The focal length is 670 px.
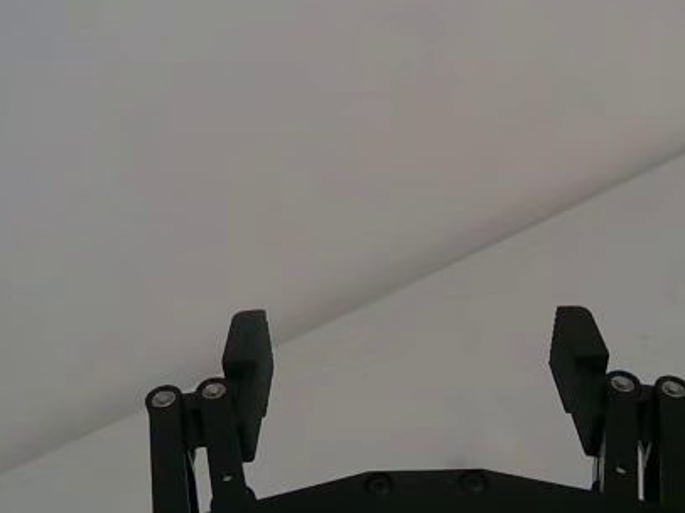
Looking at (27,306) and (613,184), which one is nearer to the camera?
(27,306)

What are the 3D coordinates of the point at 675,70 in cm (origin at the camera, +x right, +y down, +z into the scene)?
(25.7, -14.4, 49.2)

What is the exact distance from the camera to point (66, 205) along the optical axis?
326mm

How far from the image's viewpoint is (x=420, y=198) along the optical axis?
423 mm

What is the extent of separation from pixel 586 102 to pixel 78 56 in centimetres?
33.3

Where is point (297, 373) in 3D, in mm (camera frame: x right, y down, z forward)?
(-23, 61, 350)

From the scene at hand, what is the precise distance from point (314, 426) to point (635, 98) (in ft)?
1.15

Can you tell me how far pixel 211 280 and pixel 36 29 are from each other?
149 mm

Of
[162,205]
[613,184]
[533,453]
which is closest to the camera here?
[533,453]

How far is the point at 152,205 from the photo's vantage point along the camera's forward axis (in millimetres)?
343

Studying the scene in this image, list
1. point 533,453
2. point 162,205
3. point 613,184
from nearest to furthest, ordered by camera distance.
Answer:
point 533,453 < point 162,205 < point 613,184

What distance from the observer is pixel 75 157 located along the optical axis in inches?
12.56

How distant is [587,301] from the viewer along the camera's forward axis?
1.206 feet

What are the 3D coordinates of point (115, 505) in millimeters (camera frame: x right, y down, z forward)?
(-98, 108, 293)

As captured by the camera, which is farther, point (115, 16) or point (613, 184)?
point (613, 184)

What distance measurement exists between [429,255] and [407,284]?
0.03 m

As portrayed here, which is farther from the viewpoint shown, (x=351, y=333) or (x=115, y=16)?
(x=351, y=333)

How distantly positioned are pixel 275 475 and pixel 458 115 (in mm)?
242

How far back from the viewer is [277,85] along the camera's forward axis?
1.154ft

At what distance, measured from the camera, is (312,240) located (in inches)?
15.48

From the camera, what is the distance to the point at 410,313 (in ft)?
1.25

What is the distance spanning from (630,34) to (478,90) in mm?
138

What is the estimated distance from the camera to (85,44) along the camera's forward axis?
0.30m
